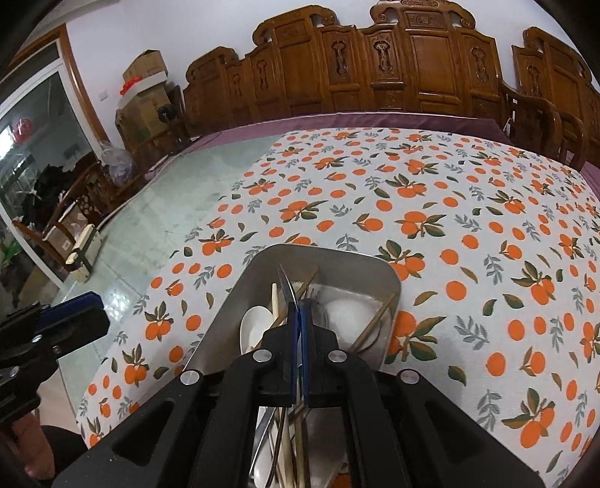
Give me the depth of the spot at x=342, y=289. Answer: ~20.5cm.
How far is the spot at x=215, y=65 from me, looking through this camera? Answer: ~112.7cm.
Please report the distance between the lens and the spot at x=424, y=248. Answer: ~21.8cm.
